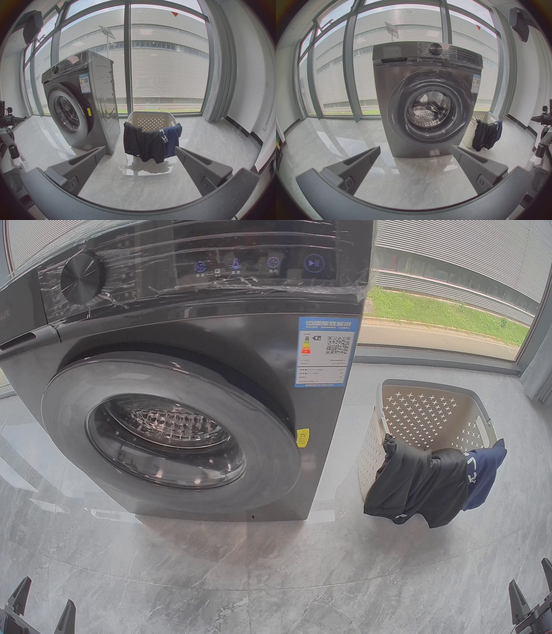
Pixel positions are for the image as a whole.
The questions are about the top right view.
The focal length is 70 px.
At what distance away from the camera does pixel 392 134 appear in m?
0.475

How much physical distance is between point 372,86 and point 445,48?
111.7 cm

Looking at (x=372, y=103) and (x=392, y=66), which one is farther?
(x=372, y=103)

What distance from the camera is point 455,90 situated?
329 mm

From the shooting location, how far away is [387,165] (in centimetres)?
53.4

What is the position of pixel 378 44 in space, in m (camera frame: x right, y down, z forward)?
(-0.166, -0.306, 0.257)

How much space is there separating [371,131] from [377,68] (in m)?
0.908

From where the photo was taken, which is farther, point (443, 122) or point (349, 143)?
point (349, 143)

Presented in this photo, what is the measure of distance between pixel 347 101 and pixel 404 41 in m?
1.467

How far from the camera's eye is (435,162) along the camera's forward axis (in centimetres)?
56.7

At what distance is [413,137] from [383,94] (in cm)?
32.9

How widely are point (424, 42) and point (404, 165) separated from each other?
84.0 cm

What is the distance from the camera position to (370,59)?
2.881 ft

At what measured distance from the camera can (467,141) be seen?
66.7 centimetres

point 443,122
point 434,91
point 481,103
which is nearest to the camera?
point 434,91

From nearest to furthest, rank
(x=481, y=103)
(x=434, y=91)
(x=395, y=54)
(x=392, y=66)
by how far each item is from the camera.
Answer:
1. (x=395, y=54)
2. (x=392, y=66)
3. (x=434, y=91)
4. (x=481, y=103)

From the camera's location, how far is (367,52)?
32.45 inches

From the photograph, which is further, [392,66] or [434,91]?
[434,91]

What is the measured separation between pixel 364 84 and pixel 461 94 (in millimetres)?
1289

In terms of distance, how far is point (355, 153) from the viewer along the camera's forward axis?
595 mm

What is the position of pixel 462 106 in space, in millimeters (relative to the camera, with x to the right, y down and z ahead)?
(266, -22, 364)

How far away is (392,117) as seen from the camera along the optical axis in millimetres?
383

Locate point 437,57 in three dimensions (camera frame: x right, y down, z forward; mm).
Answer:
(103, -234, 280)
